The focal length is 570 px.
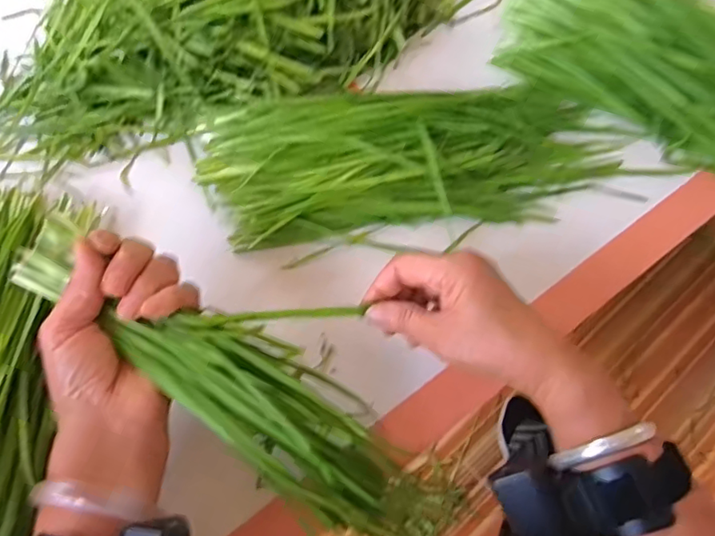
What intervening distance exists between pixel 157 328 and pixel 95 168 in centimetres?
22.5

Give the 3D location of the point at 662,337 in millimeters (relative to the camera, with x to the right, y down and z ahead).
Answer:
(643, 146, 1199)

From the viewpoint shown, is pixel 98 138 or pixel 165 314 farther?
pixel 98 138

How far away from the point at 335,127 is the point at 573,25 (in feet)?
0.804

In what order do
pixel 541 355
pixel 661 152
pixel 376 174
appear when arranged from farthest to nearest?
1. pixel 661 152
2. pixel 376 174
3. pixel 541 355

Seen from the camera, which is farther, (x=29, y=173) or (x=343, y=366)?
(x=29, y=173)

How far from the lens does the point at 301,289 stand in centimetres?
44.2

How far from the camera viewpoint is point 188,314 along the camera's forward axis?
34.3 cm

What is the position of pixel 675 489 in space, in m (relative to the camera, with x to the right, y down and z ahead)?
(0.164, 0.114, 0.294)

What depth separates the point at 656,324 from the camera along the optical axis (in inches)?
47.79

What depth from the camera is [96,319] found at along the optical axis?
1.093 ft

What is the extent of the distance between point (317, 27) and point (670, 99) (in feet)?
1.040

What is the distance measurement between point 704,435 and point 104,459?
3.841ft

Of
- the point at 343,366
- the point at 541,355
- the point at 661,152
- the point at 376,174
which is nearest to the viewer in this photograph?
the point at 541,355

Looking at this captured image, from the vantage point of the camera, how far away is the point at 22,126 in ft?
1.674

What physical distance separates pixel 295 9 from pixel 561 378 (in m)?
0.391

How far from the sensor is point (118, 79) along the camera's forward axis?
51.4cm

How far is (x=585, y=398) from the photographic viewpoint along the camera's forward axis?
30.7cm

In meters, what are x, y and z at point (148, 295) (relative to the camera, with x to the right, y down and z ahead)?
(-0.123, 0.016, 0.334)

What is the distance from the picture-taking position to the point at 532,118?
503 millimetres

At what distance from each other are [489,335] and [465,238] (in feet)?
0.482

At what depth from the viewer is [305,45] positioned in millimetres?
510

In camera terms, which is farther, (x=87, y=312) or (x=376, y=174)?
(x=376, y=174)
